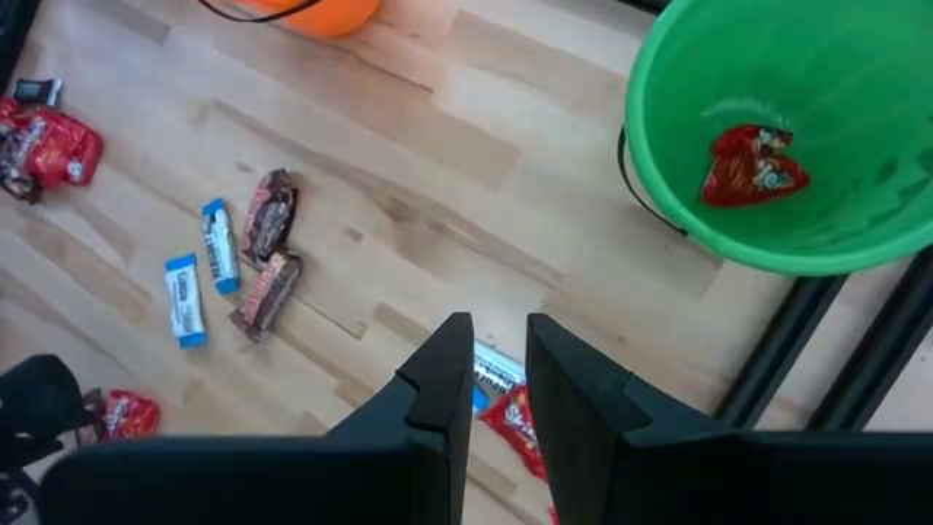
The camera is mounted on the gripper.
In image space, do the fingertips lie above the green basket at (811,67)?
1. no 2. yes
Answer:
1. no
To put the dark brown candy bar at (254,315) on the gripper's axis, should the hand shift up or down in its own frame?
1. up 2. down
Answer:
2. down
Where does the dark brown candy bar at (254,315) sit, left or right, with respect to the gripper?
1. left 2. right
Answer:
1. left
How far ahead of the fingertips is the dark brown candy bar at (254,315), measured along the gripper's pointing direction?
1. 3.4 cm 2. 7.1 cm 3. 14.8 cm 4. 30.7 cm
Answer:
4. 30.7 cm
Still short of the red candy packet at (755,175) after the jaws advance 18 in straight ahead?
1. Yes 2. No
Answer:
2. No
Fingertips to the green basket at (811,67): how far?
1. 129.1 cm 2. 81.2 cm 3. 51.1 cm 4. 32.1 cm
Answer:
4. 32.1 cm
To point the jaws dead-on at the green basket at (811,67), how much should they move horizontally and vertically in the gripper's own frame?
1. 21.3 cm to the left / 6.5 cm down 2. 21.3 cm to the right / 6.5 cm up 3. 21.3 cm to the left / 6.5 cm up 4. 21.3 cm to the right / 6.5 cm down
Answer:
2. 21.3 cm to the right / 6.5 cm up
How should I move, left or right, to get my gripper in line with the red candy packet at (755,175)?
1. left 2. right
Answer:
2. right
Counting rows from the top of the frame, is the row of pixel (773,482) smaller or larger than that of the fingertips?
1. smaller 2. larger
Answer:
2. larger
